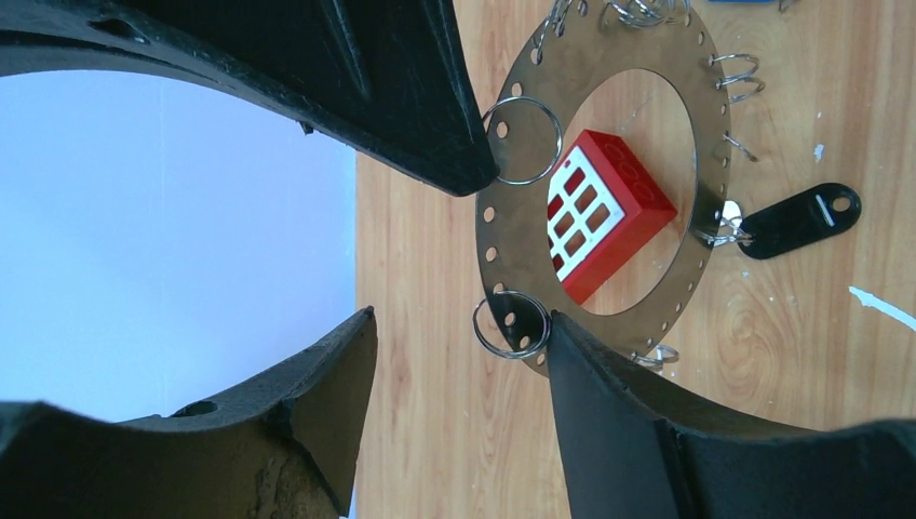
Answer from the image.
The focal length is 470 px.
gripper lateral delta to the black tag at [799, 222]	right by 0.145 m
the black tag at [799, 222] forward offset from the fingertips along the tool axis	0.059 m
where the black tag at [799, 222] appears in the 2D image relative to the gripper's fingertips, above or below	above
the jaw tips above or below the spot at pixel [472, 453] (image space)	above
